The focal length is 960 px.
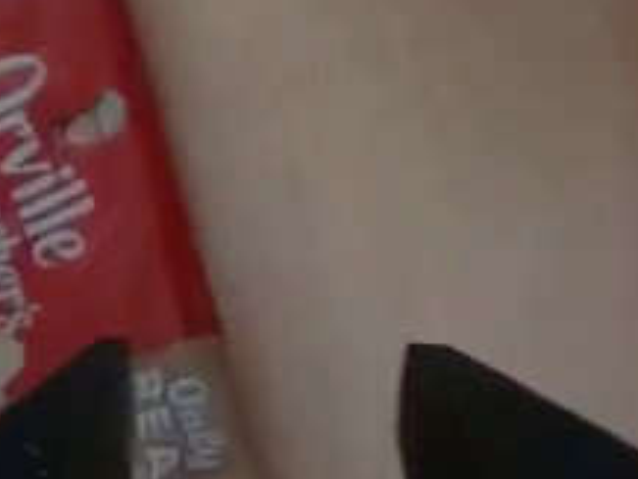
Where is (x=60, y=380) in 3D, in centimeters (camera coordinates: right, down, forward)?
(-2.5, 1.4, 9.0)

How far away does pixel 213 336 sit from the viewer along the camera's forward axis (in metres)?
0.15

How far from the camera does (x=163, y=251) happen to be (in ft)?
0.51

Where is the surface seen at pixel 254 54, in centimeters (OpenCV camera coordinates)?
(-1.3, -3.7, 18.9)

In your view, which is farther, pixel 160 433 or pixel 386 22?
pixel 386 22

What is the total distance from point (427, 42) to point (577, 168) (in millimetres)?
38

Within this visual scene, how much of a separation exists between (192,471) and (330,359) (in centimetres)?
3.1

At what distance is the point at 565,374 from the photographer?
0.15 m

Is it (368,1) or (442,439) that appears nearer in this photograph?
(442,439)

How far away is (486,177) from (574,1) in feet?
0.12

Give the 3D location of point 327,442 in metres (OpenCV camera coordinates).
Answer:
(0.001, 0.032, 0.152)

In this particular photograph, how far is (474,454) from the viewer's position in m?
0.09

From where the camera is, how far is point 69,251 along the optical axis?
15.9 centimetres

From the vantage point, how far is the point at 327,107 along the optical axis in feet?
0.59

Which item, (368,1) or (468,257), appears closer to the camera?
(468,257)

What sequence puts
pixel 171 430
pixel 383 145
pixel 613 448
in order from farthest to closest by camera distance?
1. pixel 383 145
2. pixel 171 430
3. pixel 613 448

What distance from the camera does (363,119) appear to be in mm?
176

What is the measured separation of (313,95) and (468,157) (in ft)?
0.11

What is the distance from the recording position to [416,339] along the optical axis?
0.512 ft

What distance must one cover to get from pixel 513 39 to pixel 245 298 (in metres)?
0.07

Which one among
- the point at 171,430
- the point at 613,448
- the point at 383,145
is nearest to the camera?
the point at 613,448

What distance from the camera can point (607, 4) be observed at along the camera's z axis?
0.571 feet
